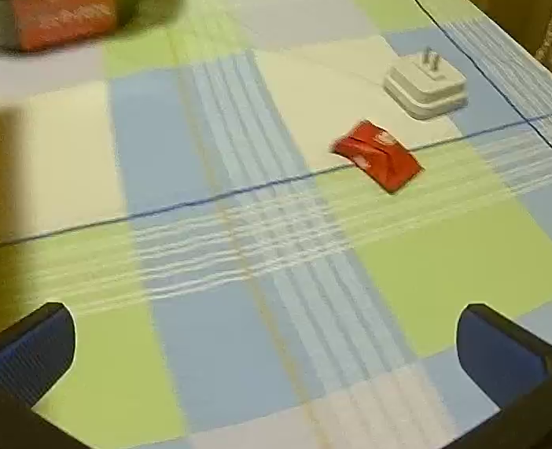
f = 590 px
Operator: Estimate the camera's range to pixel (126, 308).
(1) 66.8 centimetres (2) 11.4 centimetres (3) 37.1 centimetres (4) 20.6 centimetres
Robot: 3
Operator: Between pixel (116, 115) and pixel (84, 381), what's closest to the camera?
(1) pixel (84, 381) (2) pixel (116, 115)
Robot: 1
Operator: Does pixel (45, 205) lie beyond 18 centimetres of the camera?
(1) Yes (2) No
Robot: 1
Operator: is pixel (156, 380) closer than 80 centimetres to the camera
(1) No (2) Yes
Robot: 2
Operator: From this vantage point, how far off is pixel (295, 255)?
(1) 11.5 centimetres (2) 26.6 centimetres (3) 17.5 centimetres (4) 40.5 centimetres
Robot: 4
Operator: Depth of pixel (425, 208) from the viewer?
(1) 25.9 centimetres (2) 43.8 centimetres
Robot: 2
